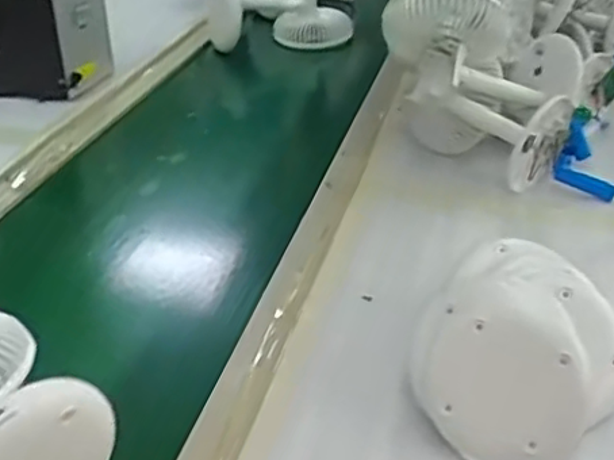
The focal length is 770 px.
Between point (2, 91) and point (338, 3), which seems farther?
point (338, 3)

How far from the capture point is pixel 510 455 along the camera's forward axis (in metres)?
0.49

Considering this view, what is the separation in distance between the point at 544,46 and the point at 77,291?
1039 mm

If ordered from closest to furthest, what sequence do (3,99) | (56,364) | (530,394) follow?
(530,394) → (3,99) → (56,364)

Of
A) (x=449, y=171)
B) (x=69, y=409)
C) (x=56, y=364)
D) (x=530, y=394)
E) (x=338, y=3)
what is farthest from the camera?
(x=56, y=364)

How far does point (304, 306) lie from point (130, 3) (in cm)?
113.6

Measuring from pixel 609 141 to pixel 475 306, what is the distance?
1.627 feet

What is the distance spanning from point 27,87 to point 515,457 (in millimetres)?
814

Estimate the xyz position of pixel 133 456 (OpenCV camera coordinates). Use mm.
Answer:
(-390, 510, 1751)

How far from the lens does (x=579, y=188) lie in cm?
79.2

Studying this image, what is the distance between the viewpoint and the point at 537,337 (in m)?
0.49

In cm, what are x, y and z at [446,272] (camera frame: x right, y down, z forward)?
(12.6, 3.8, 68.6)

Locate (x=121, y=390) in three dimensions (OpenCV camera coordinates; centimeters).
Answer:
(-41.3, 35.7, 173.4)

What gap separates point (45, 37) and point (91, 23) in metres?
0.08

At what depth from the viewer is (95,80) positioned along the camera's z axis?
1104mm

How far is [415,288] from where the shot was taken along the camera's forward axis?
2.208 feet

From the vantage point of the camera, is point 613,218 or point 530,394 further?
point 613,218

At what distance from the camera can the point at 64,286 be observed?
58.88 inches

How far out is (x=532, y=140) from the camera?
2.472ft

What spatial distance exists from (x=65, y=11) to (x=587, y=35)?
0.65 m

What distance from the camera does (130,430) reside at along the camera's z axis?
5.763ft

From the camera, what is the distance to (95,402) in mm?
465

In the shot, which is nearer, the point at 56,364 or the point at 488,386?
the point at 488,386
